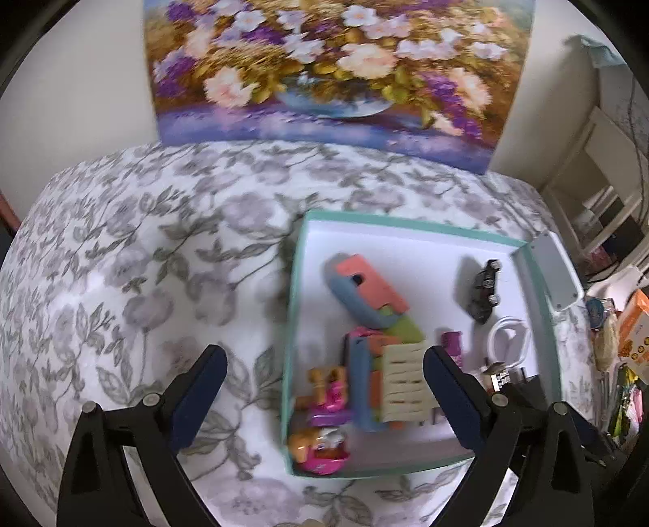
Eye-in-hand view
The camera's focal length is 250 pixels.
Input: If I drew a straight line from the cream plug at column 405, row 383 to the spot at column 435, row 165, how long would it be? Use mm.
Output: 357
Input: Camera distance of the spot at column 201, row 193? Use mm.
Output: 286
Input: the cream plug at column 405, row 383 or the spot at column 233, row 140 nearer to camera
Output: cream plug at column 405, row 383
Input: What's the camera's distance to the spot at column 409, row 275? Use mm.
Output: 245
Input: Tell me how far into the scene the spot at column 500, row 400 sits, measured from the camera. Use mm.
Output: 62
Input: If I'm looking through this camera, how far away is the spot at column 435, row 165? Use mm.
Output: 352
